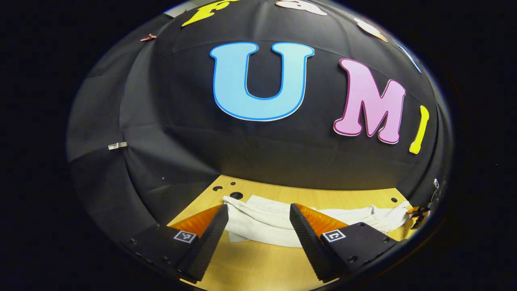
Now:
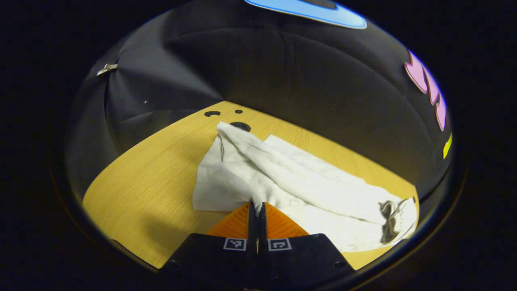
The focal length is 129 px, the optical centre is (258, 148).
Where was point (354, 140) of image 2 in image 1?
[310, 183]
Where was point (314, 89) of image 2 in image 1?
[274, 165]
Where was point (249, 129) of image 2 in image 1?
[241, 196]
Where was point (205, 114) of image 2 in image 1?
[213, 189]
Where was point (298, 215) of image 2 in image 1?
[275, 232]
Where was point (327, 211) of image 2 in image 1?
[291, 229]
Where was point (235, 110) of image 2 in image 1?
[230, 183]
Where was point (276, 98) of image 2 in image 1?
[253, 172]
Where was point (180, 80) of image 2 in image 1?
[187, 163]
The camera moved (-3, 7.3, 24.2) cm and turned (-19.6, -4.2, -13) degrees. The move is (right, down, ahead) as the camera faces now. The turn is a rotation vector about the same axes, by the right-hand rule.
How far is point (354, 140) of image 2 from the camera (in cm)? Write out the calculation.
Same point in image 1: (310, 183)
Lens distortion: too large to triangulate
Depth ≈ 28.8 cm
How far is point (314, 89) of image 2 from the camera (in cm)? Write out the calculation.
Same point in image 1: (274, 165)
Lens distortion: too large to triangulate
Depth ≈ 24.7 cm
